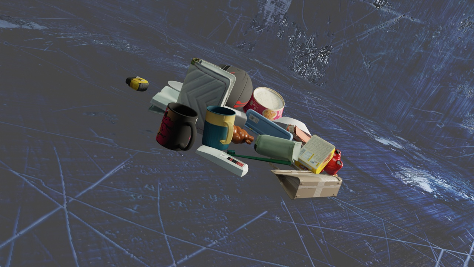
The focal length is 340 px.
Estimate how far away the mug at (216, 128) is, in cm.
94.4
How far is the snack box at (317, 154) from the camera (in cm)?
108.7
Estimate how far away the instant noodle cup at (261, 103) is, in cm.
139.7
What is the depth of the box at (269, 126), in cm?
122.4
